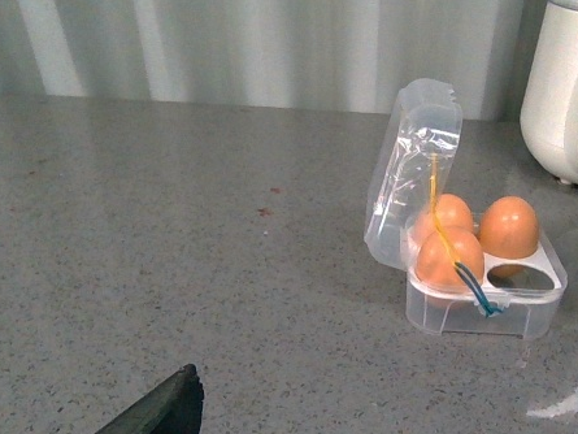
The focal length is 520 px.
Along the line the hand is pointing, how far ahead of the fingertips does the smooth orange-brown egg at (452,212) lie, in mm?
About 243 mm
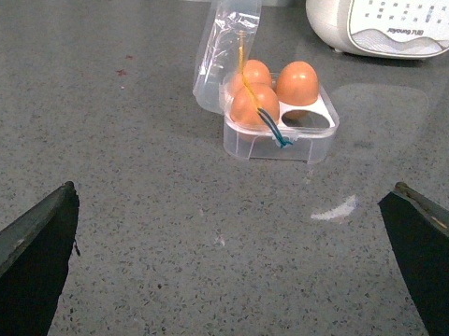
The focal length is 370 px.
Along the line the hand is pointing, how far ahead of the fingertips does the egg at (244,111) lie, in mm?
About 199 mm
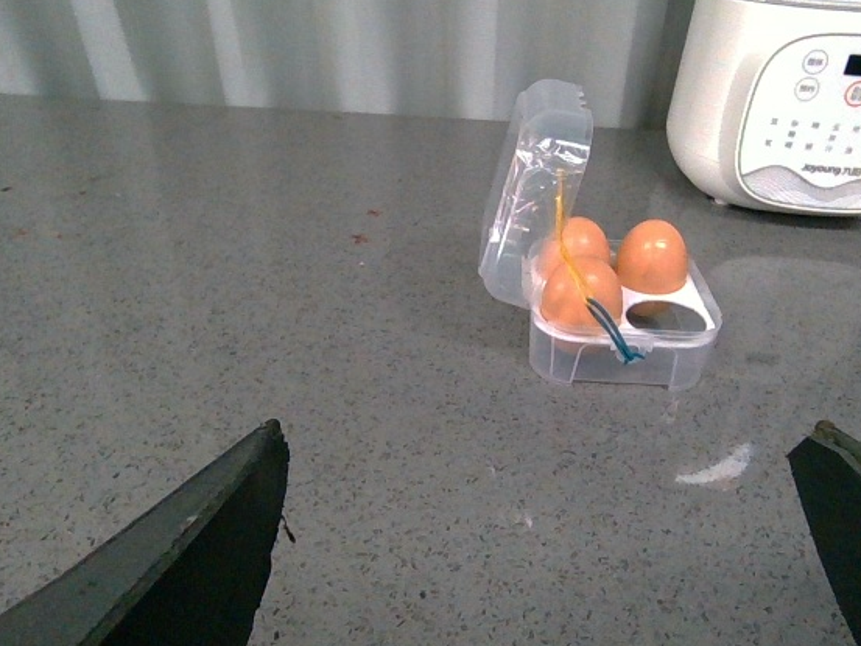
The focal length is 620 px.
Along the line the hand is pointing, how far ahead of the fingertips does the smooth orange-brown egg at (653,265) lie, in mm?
About 237 mm
